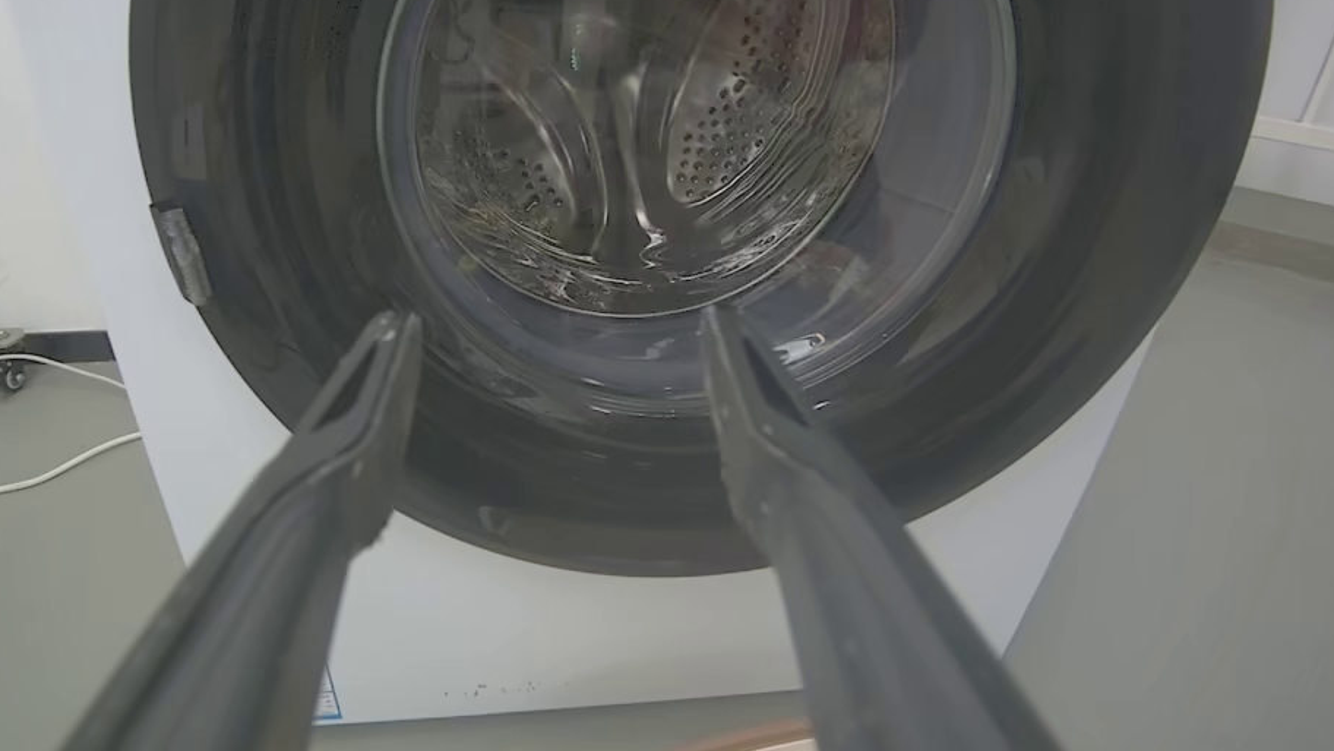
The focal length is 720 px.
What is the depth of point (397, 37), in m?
0.329
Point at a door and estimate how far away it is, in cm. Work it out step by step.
Pixel: (1108, 144)
Edge pixels: (145, 177), (1233, 177)
Size in the image = 1233 − 145 = 1088 px
Physical size ≈ 49.2 cm
Depth = focal length × physical size / size in the image = 720 × 49.2 / 1088 = 32.6 cm
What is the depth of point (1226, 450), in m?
0.871
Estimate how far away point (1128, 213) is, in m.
0.336
